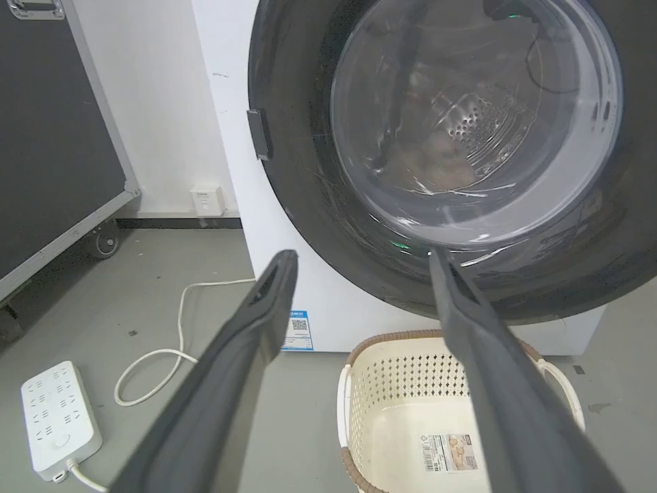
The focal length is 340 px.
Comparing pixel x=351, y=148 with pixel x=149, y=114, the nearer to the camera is pixel x=351, y=148.
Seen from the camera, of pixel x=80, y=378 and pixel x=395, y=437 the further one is pixel x=80, y=378.
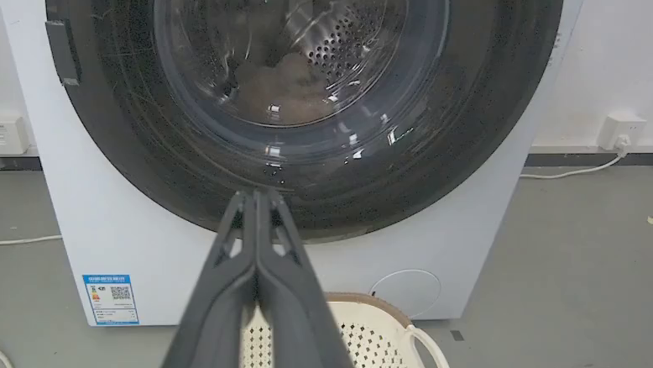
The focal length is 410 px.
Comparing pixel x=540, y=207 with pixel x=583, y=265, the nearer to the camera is pixel x=583, y=265.
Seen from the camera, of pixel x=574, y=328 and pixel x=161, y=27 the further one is pixel x=574, y=328.
